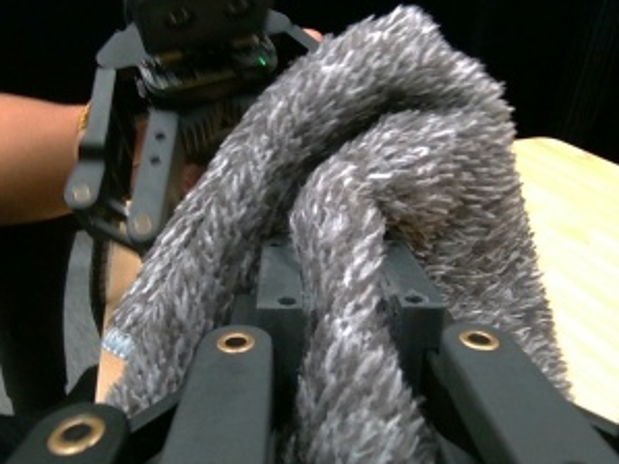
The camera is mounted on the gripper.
pixel (276,346) depth (from camera) - 3 inches
larger camera distance pixel (133,222) or the fuzzy grey cloth at (373,195) - pixel (133,222)
Euclidean distance pixel (584,183) to the fuzzy grey cloth at (373,195) - 20 inches
depth reading for pixel (584,183) - 20 inches
pixel (187,44) camera distance - 6 inches
pixel (361,233) distance from viewpoint - 3 inches
